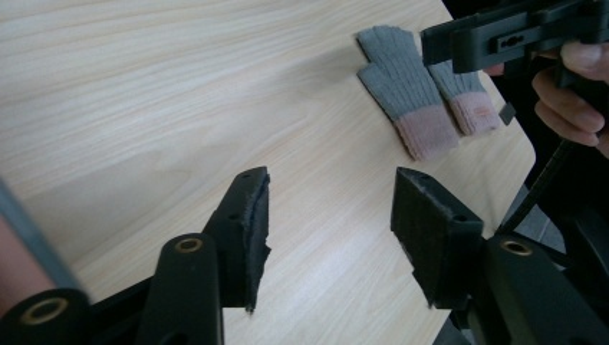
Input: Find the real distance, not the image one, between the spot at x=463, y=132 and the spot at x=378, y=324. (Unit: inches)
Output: The real-world distance between the spot at x=463, y=132 and the spot at x=378, y=324 is approximately 10.2 inches.
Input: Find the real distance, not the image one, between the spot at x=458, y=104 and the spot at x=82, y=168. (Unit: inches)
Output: The real-world distance between the spot at x=458, y=104 and the spot at x=82, y=168 is approximately 15.0 inches.
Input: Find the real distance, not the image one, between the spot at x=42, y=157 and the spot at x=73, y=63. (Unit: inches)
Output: The real-world distance between the spot at x=42, y=157 and the spot at x=73, y=63 is approximately 2.5 inches.
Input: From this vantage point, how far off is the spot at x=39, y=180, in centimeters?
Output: The distance from the camera to the spot at x=39, y=180 is 17.3 centimeters.
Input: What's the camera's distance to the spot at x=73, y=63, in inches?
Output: The estimated depth of the spot at x=73, y=63 from the camera is 7.8 inches.
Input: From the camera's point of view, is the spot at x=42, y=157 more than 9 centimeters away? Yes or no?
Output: yes
